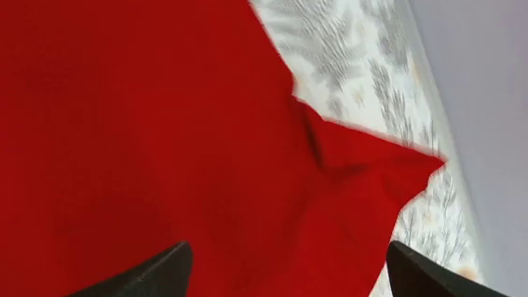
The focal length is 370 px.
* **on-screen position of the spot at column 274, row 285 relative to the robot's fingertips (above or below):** below
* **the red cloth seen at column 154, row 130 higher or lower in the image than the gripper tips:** higher
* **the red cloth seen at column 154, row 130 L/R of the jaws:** left
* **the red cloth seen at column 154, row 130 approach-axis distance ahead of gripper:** 17cm
